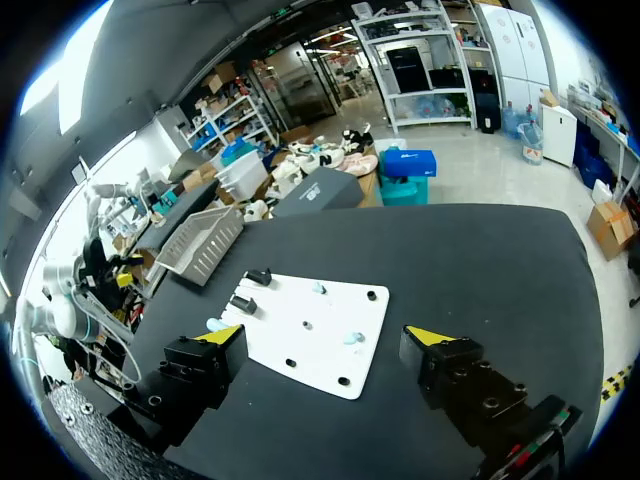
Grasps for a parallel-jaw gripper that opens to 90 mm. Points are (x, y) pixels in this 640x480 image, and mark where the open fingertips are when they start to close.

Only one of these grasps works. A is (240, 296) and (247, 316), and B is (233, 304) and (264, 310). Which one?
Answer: B

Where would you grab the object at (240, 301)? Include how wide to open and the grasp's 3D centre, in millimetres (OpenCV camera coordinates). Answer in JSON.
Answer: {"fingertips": [[237, 321], [261, 296]], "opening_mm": 65, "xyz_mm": [-133, 103, 346]}

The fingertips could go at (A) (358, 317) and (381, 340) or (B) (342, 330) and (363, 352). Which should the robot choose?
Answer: B

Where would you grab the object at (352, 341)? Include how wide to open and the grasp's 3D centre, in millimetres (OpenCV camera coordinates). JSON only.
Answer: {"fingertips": [[346, 330], [362, 349]], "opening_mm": 36, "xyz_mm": [38, 112, 248]}

